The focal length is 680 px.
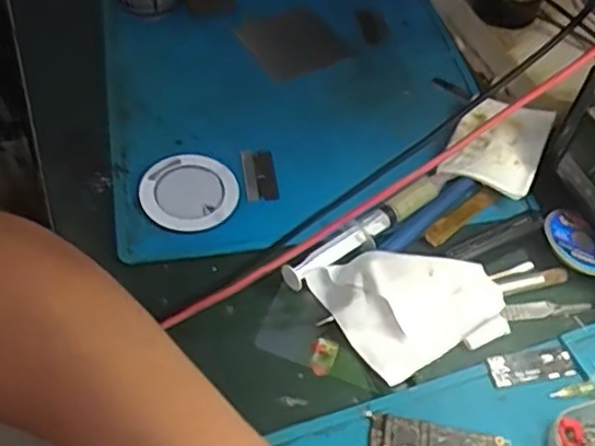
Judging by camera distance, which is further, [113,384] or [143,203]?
[143,203]

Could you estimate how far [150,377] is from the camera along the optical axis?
0.821ft

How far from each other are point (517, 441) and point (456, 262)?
0.303ft

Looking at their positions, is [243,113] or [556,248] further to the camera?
[243,113]

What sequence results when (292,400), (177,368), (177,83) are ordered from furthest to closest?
(177,83)
(292,400)
(177,368)

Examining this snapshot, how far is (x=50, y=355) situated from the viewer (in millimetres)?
259

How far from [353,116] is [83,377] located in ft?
0.90

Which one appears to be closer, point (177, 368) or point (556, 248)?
point (177, 368)

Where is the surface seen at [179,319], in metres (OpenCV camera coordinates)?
(-0.059, 0.048, 0.336)

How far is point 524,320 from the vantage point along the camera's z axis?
0.37 meters

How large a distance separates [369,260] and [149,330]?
131mm

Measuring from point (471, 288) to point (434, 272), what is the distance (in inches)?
0.90

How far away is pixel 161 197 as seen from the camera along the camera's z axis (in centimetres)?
39.1

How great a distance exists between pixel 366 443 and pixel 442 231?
13.5cm

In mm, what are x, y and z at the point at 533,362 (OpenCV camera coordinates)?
(118, 70, 348)

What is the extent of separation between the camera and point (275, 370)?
0.34 m

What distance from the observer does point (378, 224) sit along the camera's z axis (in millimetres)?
382

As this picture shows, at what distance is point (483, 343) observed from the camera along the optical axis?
1.166 ft

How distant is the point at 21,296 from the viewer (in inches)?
10.43

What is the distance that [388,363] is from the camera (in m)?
0.34

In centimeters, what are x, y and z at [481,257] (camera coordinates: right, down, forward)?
(10.2, 1.9, 38.1)

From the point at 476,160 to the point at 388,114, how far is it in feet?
0.26

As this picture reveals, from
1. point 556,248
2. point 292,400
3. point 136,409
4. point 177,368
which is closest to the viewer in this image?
point 136,409
